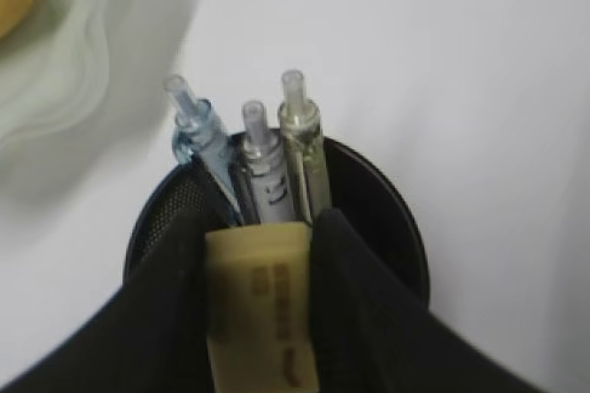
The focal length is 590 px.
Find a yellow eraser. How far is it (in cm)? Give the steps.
Location: (259, 347)
Edge pixels: (208, 315), (307, 310)
Apparent span = sqrt((307 - 208)**2 + (315 - 310)**2) = 99 px
Actual span ~ 1.8 cm
Distance from the camera = focal length * actual span / apparent span = 590 * 1.8 / 99 = 10.7 cm
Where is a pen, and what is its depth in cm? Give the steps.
Location: (301, 130)
Edge pixels: (284, 149), (323, 144)
Apparent span = sqrt((323 - 284)**2 + (149 - 144)**2) = 39 px
Actual span ~ 1.0 cm
Distance from the camera = focal length * actual span / apparent span = 590 * 1.0 / 39 = 15.1 cm
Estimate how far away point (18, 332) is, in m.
0.257
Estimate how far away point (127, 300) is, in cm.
8.6
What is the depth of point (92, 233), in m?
0.266
